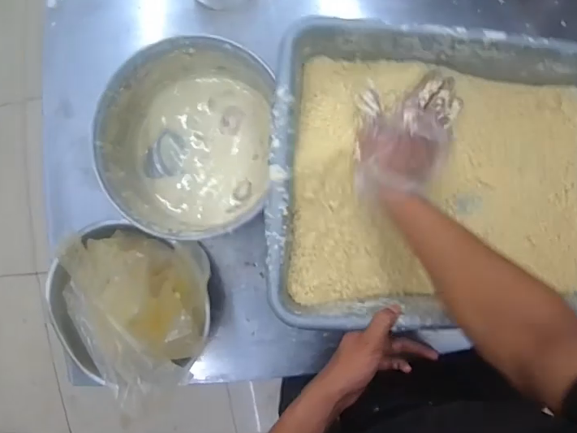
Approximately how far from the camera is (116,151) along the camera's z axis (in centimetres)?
60.7

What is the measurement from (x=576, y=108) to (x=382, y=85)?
0.300 m

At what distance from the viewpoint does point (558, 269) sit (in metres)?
0.608

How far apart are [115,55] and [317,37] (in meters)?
0.319

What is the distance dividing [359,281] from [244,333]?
183mm

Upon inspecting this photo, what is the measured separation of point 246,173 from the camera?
660 millimetres

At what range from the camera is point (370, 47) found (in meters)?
0.555

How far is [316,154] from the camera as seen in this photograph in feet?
1.813

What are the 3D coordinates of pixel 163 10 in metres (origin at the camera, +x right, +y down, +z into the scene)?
(-0.189, -0.301, 0.679)

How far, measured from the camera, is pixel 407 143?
53.3cm

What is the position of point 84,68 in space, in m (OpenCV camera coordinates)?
(-0.305, -0.213, 0.672)

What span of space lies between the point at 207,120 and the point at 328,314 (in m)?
0.310

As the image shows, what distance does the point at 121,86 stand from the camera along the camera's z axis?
1.824ft

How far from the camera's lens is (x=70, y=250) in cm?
56.1

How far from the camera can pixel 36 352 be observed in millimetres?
1542

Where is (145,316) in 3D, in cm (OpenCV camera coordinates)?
(-18.1, 12.8, 60.6)

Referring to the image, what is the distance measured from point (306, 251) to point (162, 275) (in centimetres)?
19.1
